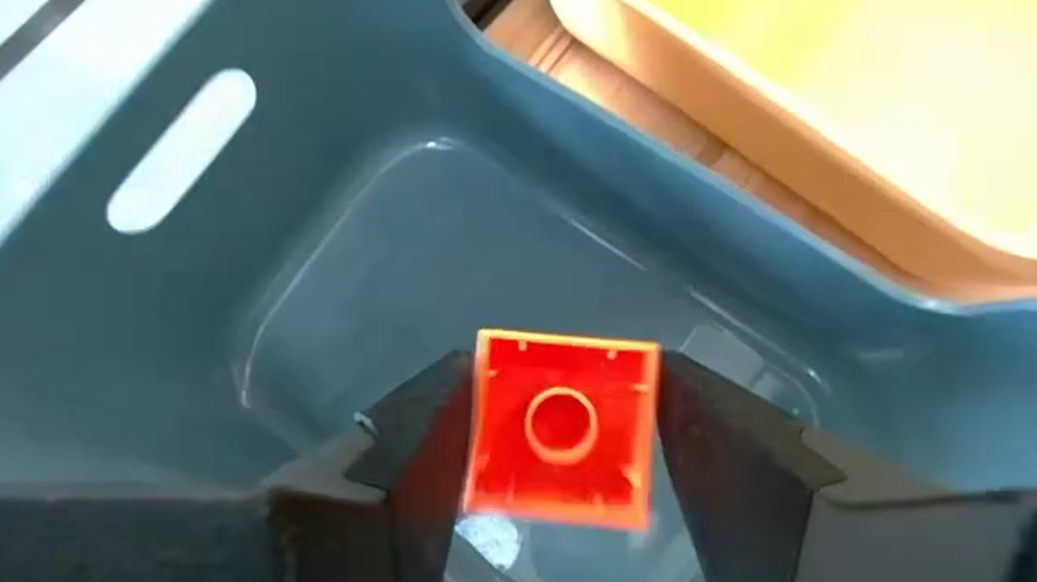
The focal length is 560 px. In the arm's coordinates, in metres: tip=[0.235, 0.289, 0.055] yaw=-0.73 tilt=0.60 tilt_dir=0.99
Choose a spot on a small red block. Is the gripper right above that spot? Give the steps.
Small red block: pixel (564, 386)
Spot straight below the gripper: (572, 379)
Offset right in the image ~ -0.001 m
Offset up in the image ~ -0.001 m
Image right, in the arm's axes = (cos(yaw), sin(yaw)) = (cos(-0.73), sin(-0.73)) = (0.745, -0.667)
Image up, in the arm's axes = (-sin(yaw), cos(yaw)) = (0.667, 0.745)
Move = offset right * image right + offset up * image up = -0.001 * (0.745, -0.667) + (-0.001) * (0.667, 0.745) = (-0.001, 0.000) m
Goal = tip + move = (0.235, 0.289) + (-0.001, 0.000) = (0.234, 0.289) m
Distance to move = sqrt((-0.001)**2 + 0.000**2) = 0.001 m
Lined up (within 0.02 m)? 0.001 < 0.02, so yes
